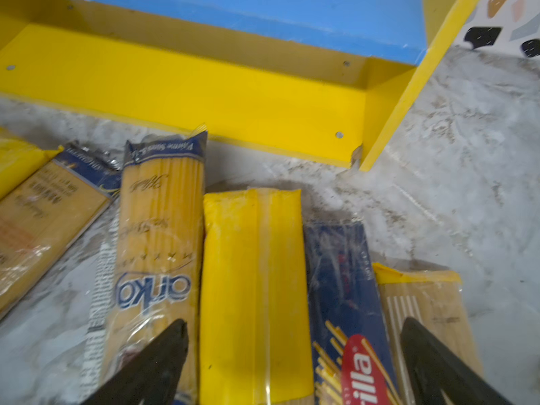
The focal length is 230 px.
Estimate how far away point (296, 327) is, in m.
0.163
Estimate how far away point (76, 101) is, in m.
0.279
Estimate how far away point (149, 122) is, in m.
0.277
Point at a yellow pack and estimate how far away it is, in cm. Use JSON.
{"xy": [252, 280], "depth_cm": 16.8}
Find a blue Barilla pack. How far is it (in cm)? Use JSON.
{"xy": [344, 298], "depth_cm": 18.1}
